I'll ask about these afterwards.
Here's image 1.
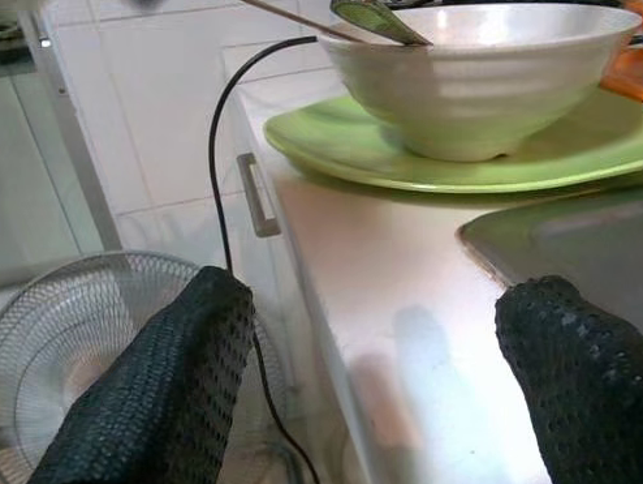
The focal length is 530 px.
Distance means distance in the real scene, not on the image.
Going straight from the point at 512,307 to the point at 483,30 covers 29 cm.
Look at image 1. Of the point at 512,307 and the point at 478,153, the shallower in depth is the point at 512,307.
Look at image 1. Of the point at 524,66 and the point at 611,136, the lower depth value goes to the point at 524,66.
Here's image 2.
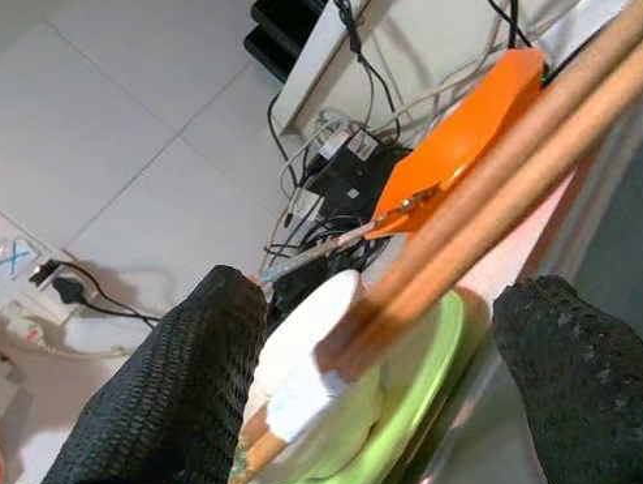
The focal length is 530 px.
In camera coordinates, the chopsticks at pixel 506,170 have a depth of 9 cm.
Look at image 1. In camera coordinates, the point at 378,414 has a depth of 14 cm.
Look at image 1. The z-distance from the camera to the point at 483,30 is 33 cm.
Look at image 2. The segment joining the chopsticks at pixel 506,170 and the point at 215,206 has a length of 84 cm.
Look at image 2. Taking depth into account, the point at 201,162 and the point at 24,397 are 45 cm apart.
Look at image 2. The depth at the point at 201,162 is 91 cm.
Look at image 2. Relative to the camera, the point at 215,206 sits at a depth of 90 cm.
